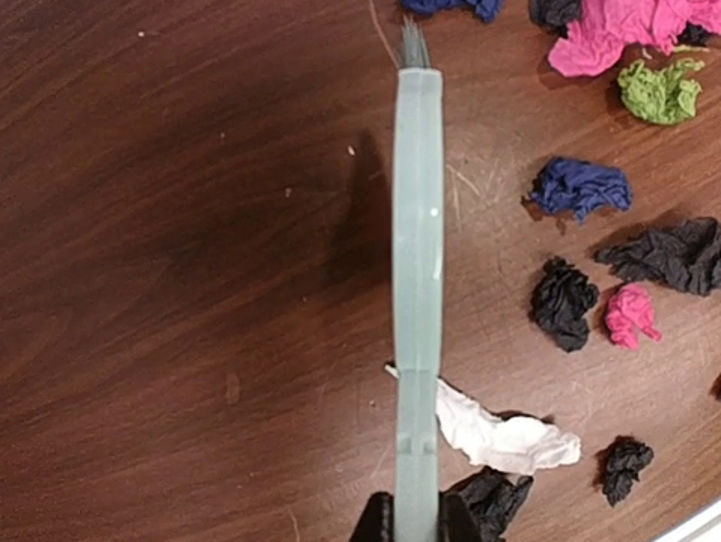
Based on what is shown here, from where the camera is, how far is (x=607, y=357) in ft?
0.831

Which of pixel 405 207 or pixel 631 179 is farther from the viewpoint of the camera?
pixel 631 179

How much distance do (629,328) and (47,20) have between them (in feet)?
1.347

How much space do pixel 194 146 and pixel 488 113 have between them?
161mm

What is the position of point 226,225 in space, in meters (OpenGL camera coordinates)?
(-0.072, 0.024, -0.264)

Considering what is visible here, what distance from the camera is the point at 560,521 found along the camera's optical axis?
0.834ft

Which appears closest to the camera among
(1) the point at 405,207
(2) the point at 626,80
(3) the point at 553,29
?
(1) the point at 405,207

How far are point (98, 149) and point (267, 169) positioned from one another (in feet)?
0.353

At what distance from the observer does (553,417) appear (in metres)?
0.255

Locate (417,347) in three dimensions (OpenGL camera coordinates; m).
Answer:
(0.011, -0.015, -0.099)

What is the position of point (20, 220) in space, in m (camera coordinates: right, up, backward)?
(-0.215, 0.029, -0.271)

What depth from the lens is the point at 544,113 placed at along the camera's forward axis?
255 mm

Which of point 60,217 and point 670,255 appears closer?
point 670,255

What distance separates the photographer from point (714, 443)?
0.249m

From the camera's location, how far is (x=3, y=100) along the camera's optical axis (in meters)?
0.272

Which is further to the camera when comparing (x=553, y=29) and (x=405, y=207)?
(x=553, y=29)

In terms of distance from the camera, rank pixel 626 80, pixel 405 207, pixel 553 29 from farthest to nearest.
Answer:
pixel 553 29
pixel 626 80
pixel 405 207

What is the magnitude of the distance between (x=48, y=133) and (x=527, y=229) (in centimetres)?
29.2

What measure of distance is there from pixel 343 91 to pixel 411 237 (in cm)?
18.9

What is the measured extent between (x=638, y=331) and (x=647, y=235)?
0.182ft

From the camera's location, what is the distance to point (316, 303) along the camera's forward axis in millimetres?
261

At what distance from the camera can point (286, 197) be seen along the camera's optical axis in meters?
0.262

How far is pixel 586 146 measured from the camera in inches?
10.01
